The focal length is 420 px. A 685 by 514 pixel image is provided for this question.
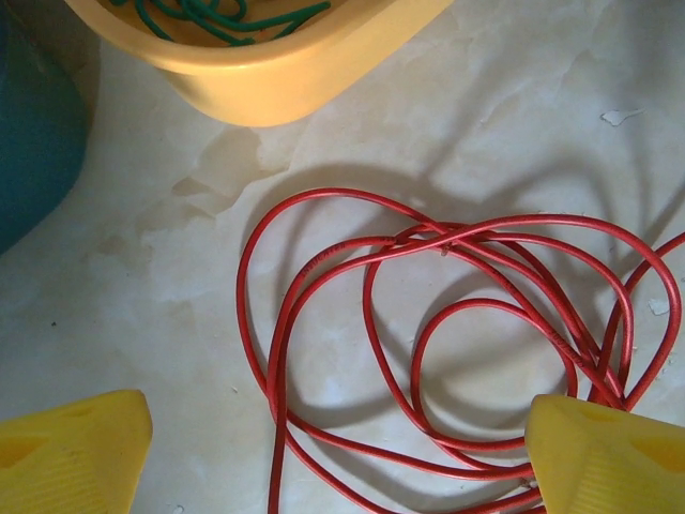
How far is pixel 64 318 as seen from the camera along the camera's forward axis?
0.159 m

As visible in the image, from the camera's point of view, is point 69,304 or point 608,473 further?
point 69,304

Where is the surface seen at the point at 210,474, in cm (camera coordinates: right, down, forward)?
(-4.6, 7.8, 15.2)

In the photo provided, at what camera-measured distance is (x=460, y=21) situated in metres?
0.175

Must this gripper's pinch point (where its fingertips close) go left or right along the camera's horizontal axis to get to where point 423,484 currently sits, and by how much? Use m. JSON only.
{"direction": "right", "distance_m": 0.031}

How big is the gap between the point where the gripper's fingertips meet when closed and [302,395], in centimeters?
6.6

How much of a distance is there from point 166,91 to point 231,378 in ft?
0.384

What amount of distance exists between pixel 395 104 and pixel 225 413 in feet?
0.450

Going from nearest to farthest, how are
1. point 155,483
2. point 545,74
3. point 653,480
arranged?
point 653,480 < point 155,483 < point 545,74

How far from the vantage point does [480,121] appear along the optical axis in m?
0.170

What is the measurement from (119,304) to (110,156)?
5.9cm

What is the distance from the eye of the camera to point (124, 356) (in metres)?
0.157

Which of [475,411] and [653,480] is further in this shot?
[475,411]

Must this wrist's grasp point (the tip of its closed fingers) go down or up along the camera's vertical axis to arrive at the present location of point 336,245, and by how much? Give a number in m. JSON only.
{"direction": "up", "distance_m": 0.040}

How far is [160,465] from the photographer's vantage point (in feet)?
0.501

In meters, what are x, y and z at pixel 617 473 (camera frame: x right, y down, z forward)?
(0.045, 0.034, 0.066)

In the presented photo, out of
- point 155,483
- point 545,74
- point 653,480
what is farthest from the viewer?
point 545,74

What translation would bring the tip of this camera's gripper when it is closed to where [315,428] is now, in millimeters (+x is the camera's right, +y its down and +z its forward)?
(-8, 27, 59)

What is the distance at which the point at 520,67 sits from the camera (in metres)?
0.173

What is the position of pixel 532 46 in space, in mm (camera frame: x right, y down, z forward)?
(82, -89, 174)

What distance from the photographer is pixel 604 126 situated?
6.69 inches

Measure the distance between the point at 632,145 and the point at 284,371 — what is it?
16.5 centimetres

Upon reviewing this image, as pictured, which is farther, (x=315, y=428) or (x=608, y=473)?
(x=315, y=428)

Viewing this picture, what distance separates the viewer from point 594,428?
0.241ft

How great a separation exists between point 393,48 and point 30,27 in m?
0.150

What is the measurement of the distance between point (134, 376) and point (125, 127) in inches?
3.84

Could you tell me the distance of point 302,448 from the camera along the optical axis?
15.3 centimetres
